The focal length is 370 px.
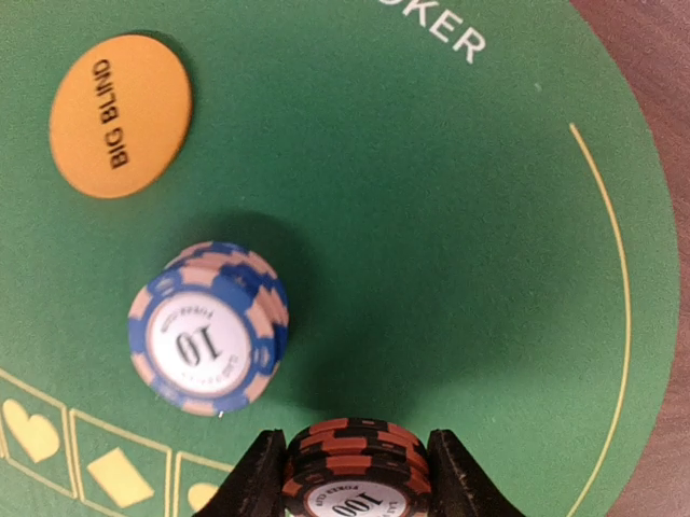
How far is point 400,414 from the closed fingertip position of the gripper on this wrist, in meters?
0.02

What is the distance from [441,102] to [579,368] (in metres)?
0.11

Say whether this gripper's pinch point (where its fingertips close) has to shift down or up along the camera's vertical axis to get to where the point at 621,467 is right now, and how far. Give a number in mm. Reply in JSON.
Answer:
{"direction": "down", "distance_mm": 58}

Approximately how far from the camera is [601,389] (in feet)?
0.39

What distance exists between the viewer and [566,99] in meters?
0.10

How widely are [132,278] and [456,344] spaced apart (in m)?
0.10

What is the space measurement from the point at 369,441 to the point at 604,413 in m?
0.12

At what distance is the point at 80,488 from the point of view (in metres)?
0.10

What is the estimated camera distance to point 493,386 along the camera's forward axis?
113mm

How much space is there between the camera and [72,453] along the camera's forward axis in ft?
0.34

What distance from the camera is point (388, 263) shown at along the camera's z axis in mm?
102

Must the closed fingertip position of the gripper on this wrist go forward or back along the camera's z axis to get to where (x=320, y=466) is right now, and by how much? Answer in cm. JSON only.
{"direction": "back", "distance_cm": 1.9}

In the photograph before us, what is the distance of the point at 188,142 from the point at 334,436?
0.09 metres

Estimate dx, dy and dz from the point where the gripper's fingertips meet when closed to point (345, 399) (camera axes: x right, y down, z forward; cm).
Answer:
(-0.3, -1.0, 1.5)

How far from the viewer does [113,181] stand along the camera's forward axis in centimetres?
8.8

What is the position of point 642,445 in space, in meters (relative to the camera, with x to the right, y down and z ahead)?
(0.156, 0.101, 0.133)

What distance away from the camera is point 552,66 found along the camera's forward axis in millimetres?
97

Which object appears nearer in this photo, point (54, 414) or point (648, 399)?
point (54, 414)

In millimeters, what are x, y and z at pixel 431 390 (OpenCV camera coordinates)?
(26, 43, 110)

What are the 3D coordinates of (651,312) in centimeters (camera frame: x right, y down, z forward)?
(12.8, 2.4, 11.7)

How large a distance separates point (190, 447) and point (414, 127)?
0.411 ft

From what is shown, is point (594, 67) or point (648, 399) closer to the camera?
point (594, 67)

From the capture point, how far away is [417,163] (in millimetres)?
98

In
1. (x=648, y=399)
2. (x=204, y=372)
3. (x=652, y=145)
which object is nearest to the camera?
(x=204, y=372)

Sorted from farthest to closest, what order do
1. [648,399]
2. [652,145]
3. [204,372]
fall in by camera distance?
[648,399] > [652,145] > [204,372]

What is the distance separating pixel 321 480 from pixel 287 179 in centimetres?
7.6
